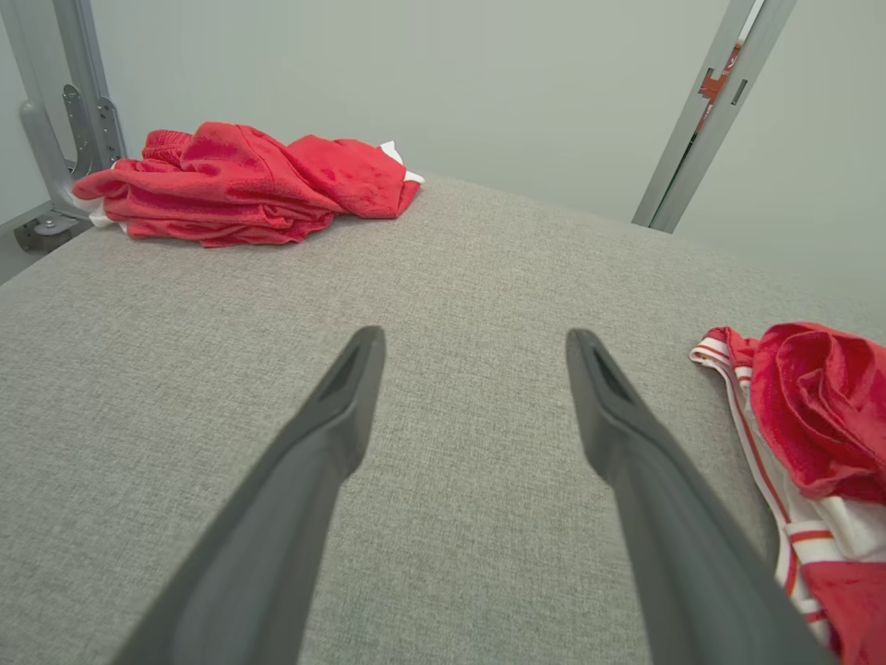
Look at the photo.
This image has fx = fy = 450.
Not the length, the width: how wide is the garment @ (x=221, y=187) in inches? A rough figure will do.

3 inches

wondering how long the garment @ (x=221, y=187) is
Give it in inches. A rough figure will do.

10 inches

